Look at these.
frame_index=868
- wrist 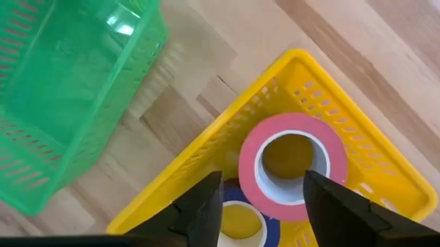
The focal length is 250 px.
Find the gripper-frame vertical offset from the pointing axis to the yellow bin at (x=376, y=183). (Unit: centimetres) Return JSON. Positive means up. {"up_cm": -3.1}
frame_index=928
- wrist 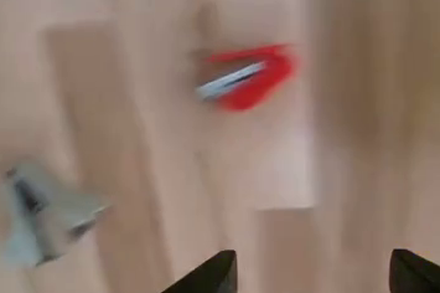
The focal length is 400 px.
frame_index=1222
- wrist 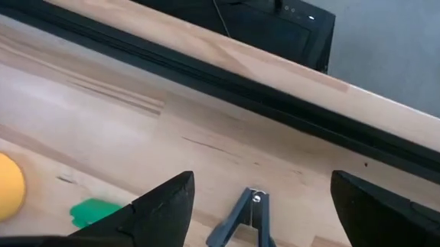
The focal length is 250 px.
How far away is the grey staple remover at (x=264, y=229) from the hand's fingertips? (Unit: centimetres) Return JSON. {"estimate_cm": 8.7}
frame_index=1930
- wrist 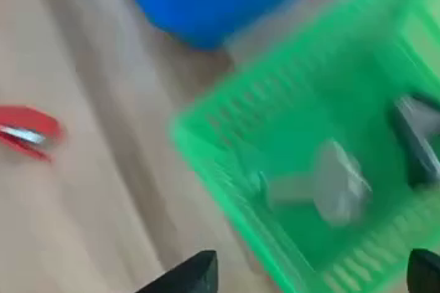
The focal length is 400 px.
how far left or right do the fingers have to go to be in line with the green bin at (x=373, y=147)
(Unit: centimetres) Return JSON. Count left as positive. {"left_cm": -4.4}
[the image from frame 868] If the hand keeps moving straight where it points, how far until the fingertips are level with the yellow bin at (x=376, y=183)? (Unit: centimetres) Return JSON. {"estimate_cm": 4.9}
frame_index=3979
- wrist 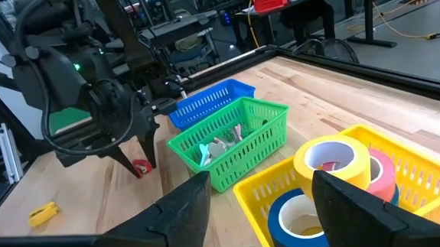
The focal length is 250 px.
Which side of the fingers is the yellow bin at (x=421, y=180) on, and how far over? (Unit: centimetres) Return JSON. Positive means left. {"left_cm": -14.0}
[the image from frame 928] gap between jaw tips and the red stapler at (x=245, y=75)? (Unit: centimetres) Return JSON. {"estimate_cm": 12.4}
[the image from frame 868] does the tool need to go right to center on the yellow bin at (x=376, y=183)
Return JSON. {"estimate": true}
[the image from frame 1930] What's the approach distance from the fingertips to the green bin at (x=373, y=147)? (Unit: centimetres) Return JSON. {"estimate_cm": 13.2}
